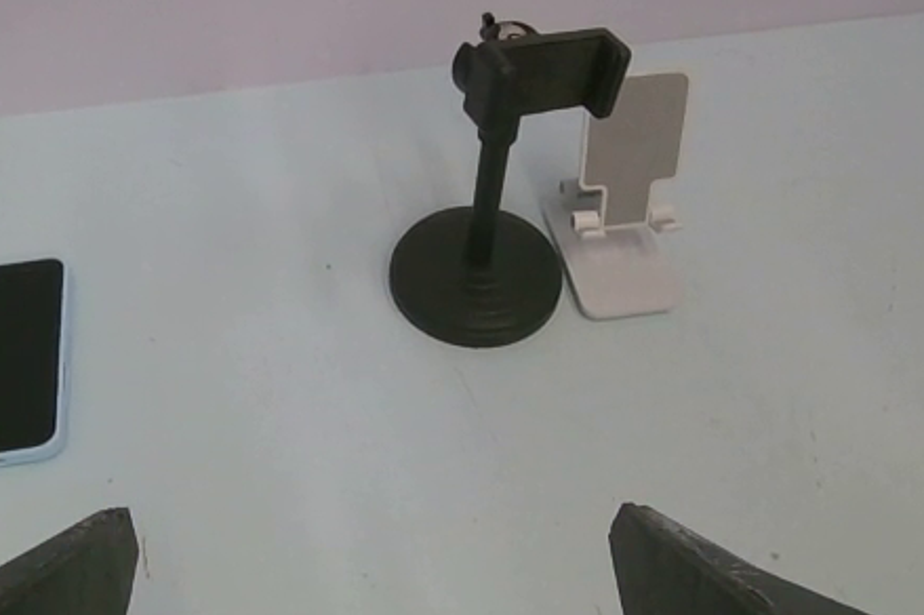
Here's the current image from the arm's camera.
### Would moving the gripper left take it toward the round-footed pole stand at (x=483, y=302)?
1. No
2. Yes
1

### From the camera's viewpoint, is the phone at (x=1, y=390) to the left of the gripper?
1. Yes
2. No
1

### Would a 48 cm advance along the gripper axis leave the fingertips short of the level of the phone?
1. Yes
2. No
2

